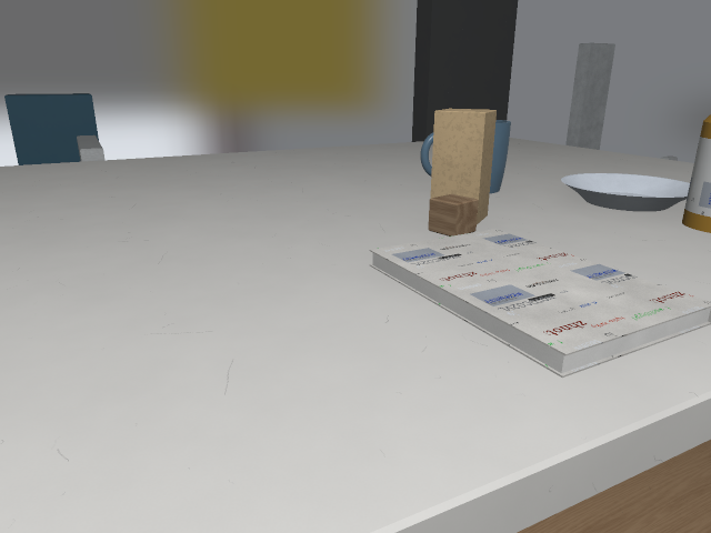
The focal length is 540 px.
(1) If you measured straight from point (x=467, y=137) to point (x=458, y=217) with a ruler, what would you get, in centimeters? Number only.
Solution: 8.1
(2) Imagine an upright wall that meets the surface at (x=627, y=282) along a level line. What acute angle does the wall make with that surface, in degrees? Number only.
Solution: 90
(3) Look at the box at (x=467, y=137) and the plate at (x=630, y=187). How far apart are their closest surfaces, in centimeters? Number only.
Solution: 11.5
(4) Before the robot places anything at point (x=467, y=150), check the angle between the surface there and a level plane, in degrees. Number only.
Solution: 90
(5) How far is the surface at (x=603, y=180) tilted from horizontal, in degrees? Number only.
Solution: 33
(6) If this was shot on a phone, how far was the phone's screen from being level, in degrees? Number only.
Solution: 71
